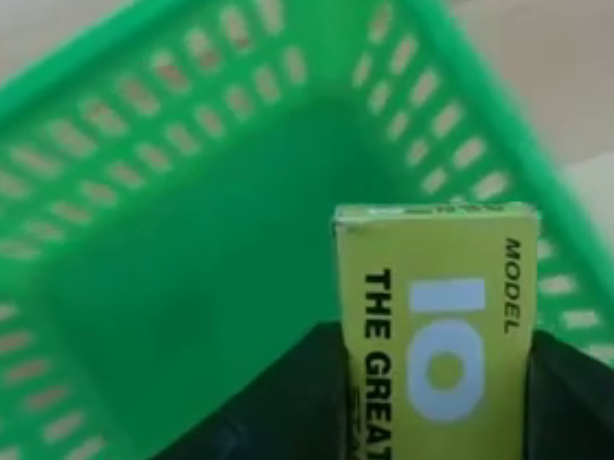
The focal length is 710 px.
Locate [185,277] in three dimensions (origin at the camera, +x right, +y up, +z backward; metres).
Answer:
(-0.028, -0.011, -0.169)

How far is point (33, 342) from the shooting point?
0.163 m

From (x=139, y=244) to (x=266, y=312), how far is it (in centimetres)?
3.4

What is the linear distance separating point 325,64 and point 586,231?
0.233ft

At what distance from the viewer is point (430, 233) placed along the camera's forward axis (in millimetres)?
92

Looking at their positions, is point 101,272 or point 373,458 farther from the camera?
point 101,272

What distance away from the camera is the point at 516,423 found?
94mm

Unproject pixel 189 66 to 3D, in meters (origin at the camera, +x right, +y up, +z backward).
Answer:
(-0.021, 0.029, -0.130)

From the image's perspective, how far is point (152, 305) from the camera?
0.554 feet

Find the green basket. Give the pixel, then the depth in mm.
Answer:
(165,272), 169 mm

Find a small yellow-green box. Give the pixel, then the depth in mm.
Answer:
(433,380), 94 mm

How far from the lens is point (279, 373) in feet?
0.290

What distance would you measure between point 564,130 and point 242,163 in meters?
0.078

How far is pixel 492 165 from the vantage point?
11.9cm

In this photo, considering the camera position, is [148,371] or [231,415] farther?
[148,371]

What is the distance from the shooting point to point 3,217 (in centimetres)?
14.2

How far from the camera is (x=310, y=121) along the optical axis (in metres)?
0.168

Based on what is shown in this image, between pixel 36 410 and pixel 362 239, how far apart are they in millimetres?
93
